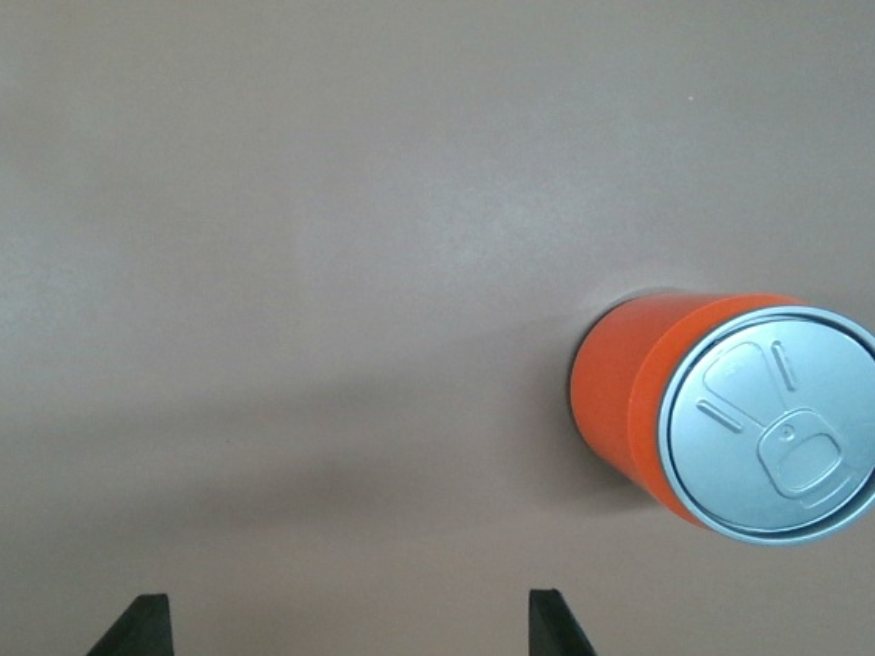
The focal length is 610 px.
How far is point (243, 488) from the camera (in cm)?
64.5
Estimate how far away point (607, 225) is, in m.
0.592
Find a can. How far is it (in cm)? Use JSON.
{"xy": [740, 407], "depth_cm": 40.7}
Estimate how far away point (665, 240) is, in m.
0.592
